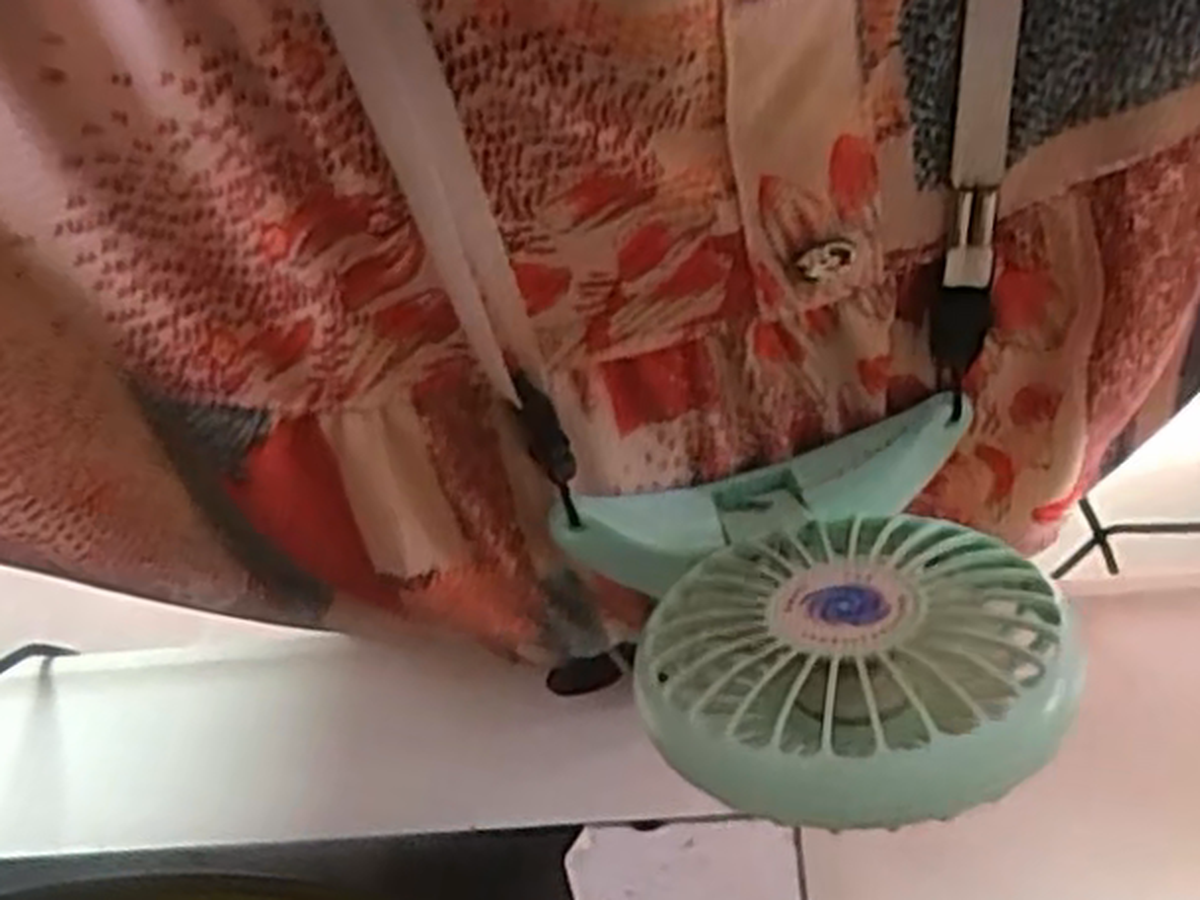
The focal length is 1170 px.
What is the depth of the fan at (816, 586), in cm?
23.6
